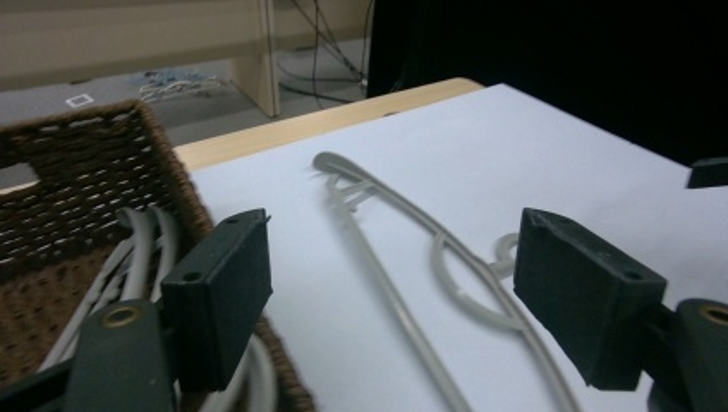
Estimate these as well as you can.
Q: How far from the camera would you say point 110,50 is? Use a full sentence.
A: Point 110,50 has a depth from the camera of 50.9 inches.
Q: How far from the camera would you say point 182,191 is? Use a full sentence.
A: Point 182,191 has a depth from the camera of 9.2 inches.
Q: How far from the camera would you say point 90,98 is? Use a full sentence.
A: Point 90,98 has a depth from the camera of 74.5 inches.
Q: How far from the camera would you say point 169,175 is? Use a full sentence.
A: Point 169,175 has a depth from the camera of 10.8 inches.
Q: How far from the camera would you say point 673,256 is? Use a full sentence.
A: Point 673,256 has a depth from the camera of 15.5 inches.
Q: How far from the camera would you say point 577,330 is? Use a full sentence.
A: Point 577,330 has a depth from the camera of 3.1 inches.
